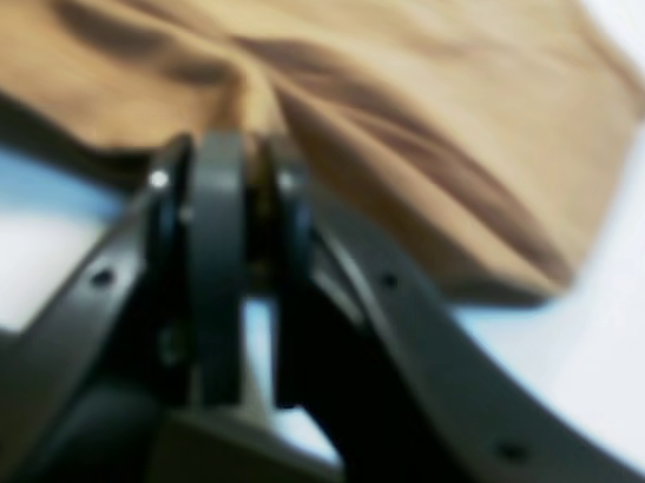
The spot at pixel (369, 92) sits 152 millimetres from the camera.
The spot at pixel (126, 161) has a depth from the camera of 134 millimetres.
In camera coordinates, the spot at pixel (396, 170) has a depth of 144 millimetres.
